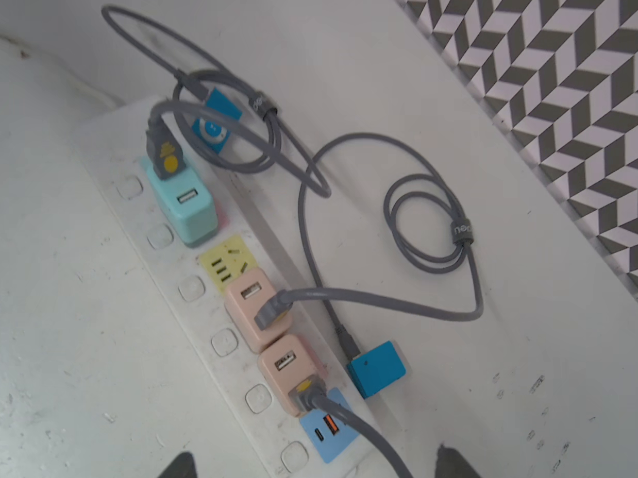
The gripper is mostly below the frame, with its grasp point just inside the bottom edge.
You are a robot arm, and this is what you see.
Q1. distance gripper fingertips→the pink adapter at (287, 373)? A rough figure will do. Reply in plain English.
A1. Something like 0.13 m.

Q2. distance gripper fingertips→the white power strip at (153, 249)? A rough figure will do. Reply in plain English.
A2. Something like 0.19 m.

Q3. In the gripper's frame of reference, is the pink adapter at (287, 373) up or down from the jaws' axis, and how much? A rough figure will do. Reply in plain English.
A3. Shift 0.07 m down.

